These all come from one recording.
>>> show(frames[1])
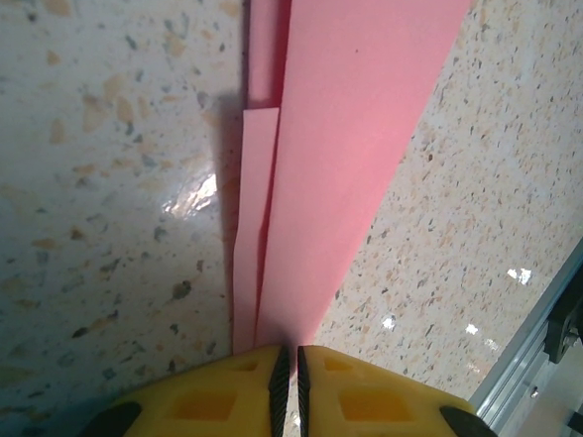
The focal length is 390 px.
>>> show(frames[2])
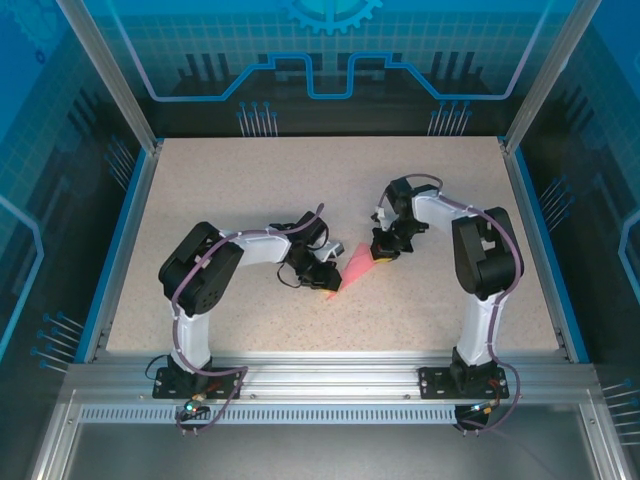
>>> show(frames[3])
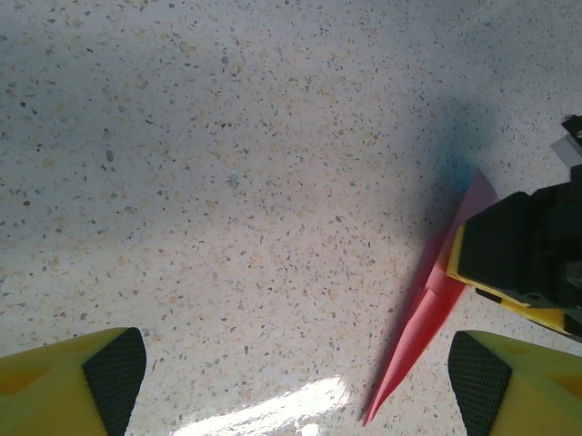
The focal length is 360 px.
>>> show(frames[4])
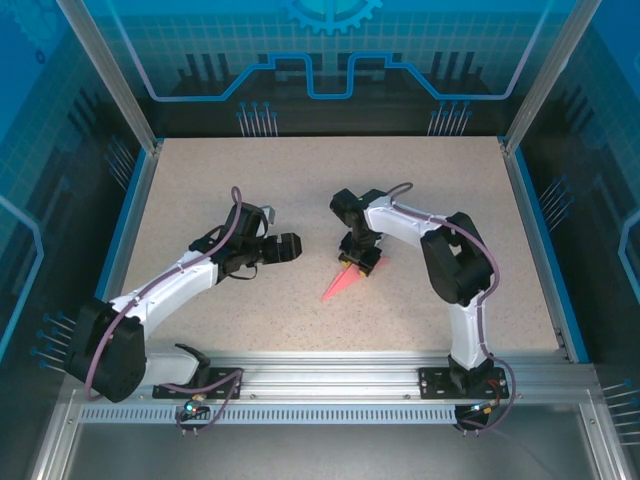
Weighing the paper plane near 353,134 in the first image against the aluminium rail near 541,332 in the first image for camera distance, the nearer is the paper plane.
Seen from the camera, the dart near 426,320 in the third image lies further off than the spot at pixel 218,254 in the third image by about 5.5 cm.
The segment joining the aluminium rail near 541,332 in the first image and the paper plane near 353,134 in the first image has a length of 28.8 cm.
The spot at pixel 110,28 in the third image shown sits 17.9 cm from the camera.
